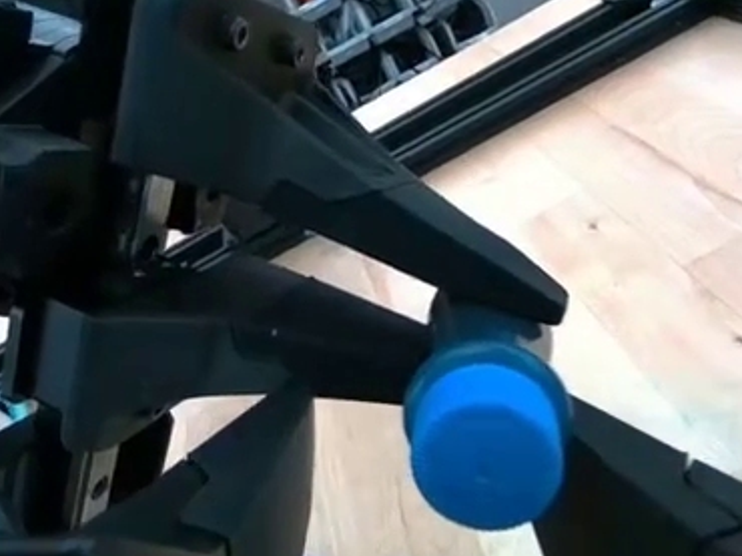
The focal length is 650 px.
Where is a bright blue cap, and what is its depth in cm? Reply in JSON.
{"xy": [486, 412], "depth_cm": 6.8}
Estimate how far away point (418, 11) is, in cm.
198.5
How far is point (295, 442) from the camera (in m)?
0.09
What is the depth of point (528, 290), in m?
0.10
